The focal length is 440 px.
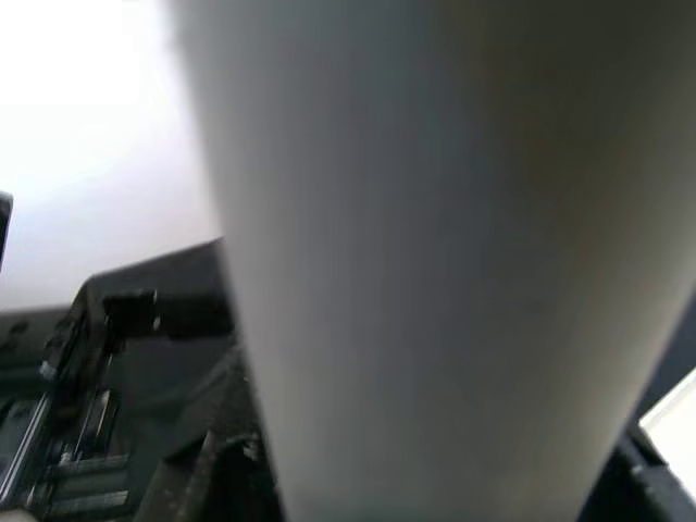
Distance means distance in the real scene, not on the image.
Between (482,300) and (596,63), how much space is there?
2.5cm

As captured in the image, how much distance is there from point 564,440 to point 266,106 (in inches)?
2.29

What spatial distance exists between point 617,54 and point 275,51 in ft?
0.110

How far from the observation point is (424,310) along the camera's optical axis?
4.9 centimetres

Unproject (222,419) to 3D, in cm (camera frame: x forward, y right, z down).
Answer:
(6.6, -1.9, 2.5)

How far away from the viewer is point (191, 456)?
6.2 cm

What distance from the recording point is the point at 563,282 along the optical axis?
47 millimetres

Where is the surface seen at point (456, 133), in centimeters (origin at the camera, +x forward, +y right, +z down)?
(4.4, 1.1, -1.2)

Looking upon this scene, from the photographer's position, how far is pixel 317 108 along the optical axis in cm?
4.7

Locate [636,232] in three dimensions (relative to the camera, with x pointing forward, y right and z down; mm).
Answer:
(46, 30, -2)

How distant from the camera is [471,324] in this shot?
0.161 ft

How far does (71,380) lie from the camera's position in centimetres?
14.4

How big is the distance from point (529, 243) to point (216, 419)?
0.051 metres

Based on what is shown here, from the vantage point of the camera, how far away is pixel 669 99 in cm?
4.3

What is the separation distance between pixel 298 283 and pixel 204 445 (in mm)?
30

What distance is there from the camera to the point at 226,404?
69 millimetres

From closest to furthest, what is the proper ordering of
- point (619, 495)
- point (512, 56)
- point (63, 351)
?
point (512, 56), point (619, 495), point (63, 351)

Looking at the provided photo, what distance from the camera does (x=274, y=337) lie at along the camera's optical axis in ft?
0.197

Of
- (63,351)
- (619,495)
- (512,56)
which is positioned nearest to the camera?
(512,56)

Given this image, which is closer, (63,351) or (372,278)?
(372,278)

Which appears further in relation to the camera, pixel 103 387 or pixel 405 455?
pixel 103 387

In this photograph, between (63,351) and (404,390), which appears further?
(63,351)

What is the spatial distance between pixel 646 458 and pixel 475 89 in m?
0.059
